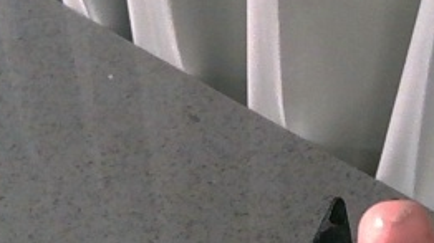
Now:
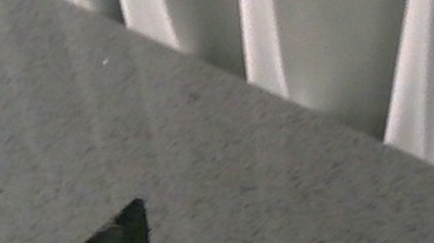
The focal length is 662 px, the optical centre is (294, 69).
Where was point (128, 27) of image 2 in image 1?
[135, 44]
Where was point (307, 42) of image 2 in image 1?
[309, 75]
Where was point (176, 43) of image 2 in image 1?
[180, 65]
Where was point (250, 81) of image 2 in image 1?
[250, 108]
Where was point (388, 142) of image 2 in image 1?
[379, 179]
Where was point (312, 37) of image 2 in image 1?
[314, 71]
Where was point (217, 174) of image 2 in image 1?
[212, 197]
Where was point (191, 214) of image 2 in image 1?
[184, 234]
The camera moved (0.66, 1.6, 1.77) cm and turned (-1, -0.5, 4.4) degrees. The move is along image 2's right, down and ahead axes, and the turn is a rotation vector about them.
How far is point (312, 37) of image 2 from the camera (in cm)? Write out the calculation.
Same point in image 1: (314, 71)
Lens distortion: small
With the camera's turn undone = (314, 71) rotated by (1, 0.5, -4.4) degrees = (319, 58)
Parallax in y = 58 - 37 = 21 px
Pixels from centre = 58 - 69 = -11 px
Depth = (focal length * move down - pixels from centre * move ahead) / parallax = (662 * 1.6 - (-11) * 1.77) / 21 = (1059.2 - (-19.47)) / 21 = 1078.67 / 21 = 51.4 cm
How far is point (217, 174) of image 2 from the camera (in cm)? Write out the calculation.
Same point in image 1: (212, 197)
Lens distortion: small
With the camera's turn undone = (212, 197) rotated by (1, 0.5, -4.4) degrees = (228, 191)
Parallax in y = 191 - 174 = 17 px
Pixels from centre = 191 - 69 = 122 px
Depth = (focal length * move down - pixels from centre * move ahead) / parallax = (662 * 1.6 - 122 * 1.77) / 17 = (1059.2 - 215.94) / 17 = 843.26 / 17 = 49.6 cm
